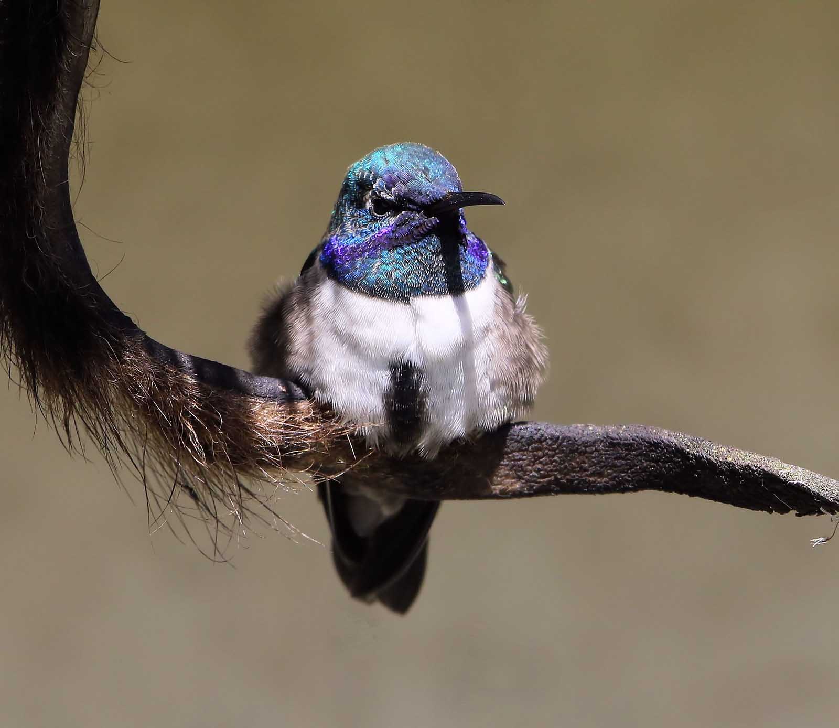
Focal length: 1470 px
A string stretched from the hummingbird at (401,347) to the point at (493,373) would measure 1.8 cm.
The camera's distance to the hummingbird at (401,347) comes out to 25.0 cm.
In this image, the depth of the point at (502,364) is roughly 26.1 cm.
